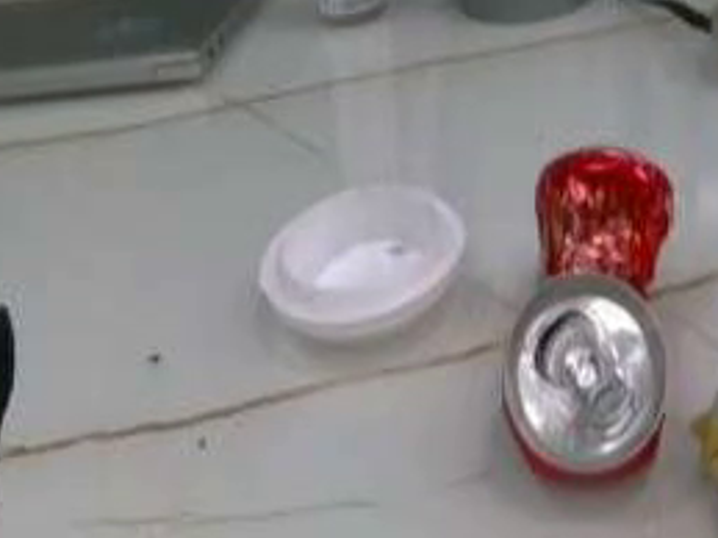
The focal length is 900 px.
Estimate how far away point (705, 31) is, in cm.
54.5
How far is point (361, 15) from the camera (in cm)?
69.7
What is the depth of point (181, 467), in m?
0.36
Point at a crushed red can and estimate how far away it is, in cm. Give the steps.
Pixel: (586, 350)
Endpoints: (579, 481), (594, 151)
Span in pixels = √((594 − 579)² + (481 − 151)²) = 330 px
True span ≈ 11.7 cm
Distance from the camera = focal length × true span / span in pixels = 900 × 11.7 / 330 = 31.9 cm
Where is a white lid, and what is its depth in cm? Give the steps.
Pixel: (359, 262)
Endpoints: (273, 307), (457, 215)
Span in pixels = √((457 − 273)² + (307 − 215)²) = 206 px
True span ≈ 9.2 cm
Distance from the camera = focal length × true span / span in pixels = 900 × 9.2 / 206 = 40.2 cm
